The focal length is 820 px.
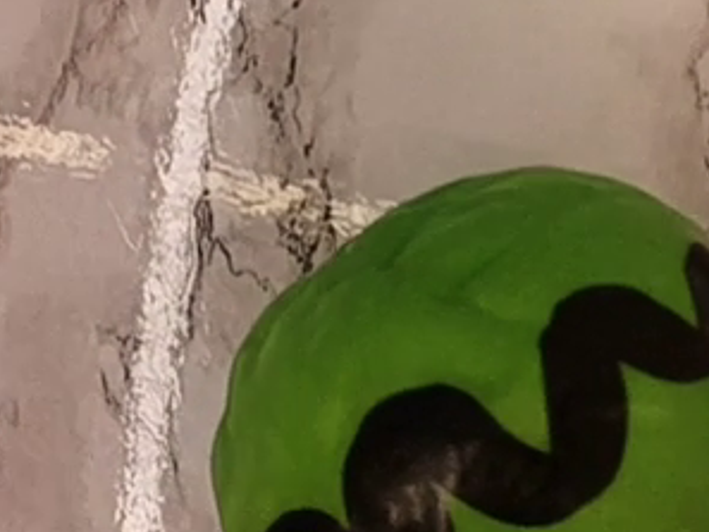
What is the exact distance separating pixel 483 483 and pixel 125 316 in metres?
0.10

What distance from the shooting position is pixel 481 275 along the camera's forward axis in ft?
0.25

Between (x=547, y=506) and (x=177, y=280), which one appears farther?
(x=177, y=280)

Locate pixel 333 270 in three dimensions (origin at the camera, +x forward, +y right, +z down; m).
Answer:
(0.087, -0.002, 0.001)

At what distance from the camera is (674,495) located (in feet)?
0.22

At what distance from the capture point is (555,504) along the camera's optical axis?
0.07 metres

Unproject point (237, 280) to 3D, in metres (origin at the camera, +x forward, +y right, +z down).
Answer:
(0.152, -0.022, 0.003)

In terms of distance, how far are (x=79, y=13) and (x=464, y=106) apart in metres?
0.08

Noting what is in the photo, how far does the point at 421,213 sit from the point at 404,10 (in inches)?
2.65

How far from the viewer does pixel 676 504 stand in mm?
68

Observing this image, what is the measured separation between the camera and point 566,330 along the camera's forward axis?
0.07 metres

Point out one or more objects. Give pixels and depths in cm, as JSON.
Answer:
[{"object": "green toy fruit", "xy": [523, 456], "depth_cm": 6.9}]

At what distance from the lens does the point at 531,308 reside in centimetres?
7.3

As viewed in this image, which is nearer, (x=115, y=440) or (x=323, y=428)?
(x=323, y=428)

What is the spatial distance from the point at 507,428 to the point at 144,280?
0.333 feet

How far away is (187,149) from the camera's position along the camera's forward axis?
0.15 meters

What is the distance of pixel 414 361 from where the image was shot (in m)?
0.07
